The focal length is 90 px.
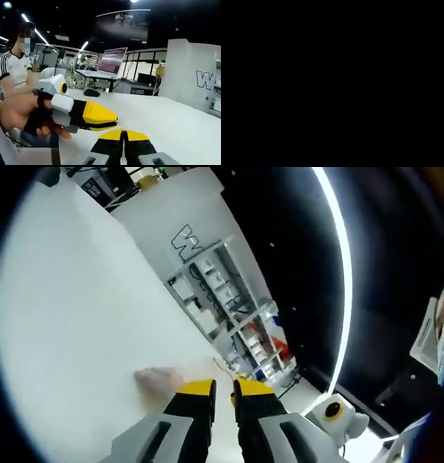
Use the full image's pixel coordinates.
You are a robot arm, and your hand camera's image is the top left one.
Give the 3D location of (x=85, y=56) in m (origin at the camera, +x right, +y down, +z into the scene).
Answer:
(-1.554, -1.642, 5.384)

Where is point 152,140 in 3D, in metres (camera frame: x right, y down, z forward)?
(0.119, 0.169, 0.205)

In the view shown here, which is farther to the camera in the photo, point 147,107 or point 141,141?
point 147,107

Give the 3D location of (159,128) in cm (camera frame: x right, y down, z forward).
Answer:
(18.0, 17.4, 27.4)

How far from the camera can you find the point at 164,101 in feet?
2.65

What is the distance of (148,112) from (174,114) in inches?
7.76

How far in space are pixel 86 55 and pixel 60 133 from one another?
5.74 m

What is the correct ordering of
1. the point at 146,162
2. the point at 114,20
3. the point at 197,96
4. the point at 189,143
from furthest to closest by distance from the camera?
the point at 197,96 → the point at 114,20 → the point at 189,143 → the point at 146,162

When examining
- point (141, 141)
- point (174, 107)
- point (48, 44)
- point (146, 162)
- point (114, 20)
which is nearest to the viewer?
point (146, 162)

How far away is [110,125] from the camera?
0.12m

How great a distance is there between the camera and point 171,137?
0.21 metres

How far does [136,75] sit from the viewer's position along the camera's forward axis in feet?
14.83

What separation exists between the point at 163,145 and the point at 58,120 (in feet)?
0.86

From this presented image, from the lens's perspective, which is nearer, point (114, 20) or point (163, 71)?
point (114, 20)

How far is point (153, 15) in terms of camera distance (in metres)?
1.80

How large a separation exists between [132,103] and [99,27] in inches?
30.36

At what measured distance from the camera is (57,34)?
3.70 metres

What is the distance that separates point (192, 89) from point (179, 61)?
0.99m

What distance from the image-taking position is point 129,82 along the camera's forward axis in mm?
2474

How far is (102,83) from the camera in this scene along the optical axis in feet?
10.13

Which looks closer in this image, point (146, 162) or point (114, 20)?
point (146, 162)

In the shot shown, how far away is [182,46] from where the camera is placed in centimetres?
207.1

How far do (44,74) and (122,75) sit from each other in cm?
536.2
